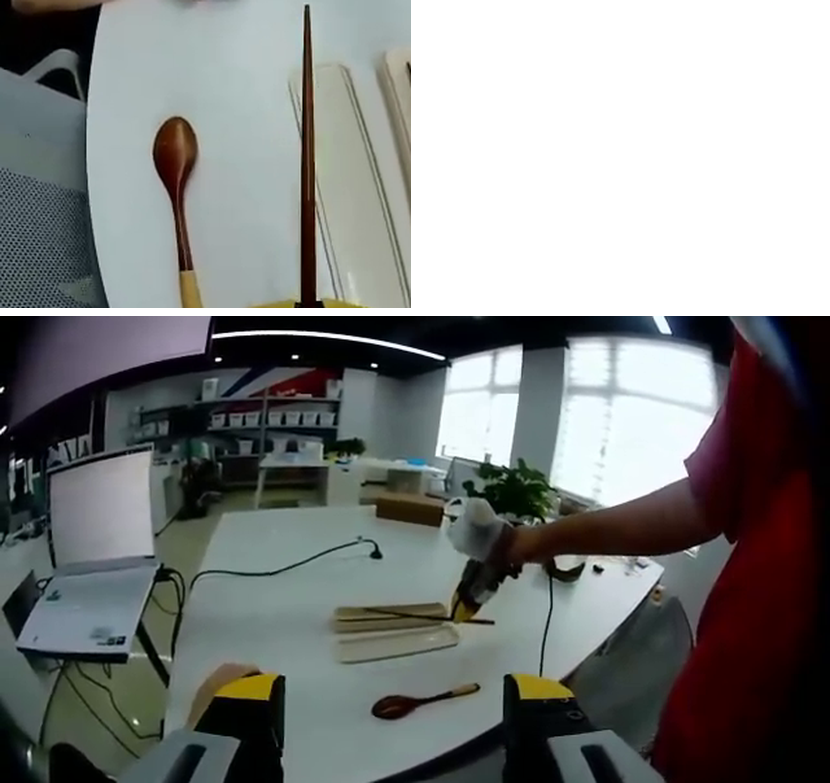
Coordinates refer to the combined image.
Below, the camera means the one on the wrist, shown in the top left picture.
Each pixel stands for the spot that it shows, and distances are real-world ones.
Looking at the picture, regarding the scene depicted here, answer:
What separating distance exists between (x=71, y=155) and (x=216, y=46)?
19.0 cm

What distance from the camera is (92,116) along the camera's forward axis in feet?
1.010

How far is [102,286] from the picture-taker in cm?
26.0

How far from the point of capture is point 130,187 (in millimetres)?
262

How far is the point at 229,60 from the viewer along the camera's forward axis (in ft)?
0.919

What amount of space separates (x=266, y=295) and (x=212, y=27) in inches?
10.56

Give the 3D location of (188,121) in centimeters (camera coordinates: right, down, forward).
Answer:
(-1.6, -2.9, 26.7)

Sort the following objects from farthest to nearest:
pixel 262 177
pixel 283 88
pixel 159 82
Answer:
pixel 159 82, pixel 283 88, pixel 262 177

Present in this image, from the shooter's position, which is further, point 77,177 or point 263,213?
point 77,177

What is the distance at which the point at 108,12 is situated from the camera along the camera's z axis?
379 millimetres

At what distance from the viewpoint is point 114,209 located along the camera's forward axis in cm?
25.9

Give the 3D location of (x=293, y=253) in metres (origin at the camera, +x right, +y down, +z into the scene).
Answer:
(0.062, 0.074, 0.202)

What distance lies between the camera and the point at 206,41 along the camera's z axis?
0.979 ft

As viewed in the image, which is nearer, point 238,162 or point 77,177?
point 238,162

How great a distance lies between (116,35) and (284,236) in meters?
0.310

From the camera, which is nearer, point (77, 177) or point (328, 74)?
point (328, 74)

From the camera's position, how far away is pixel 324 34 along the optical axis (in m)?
0.264

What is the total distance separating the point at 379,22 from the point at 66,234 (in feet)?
1.277

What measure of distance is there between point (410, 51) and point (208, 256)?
0.883 feet

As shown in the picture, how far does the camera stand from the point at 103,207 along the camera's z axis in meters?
0.264

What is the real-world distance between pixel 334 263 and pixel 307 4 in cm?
26.2

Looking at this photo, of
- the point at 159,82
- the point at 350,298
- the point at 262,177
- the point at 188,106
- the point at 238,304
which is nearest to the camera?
the point at 350,298

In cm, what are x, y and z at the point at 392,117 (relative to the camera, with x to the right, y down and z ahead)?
(15.6, -3.3, 21.3)
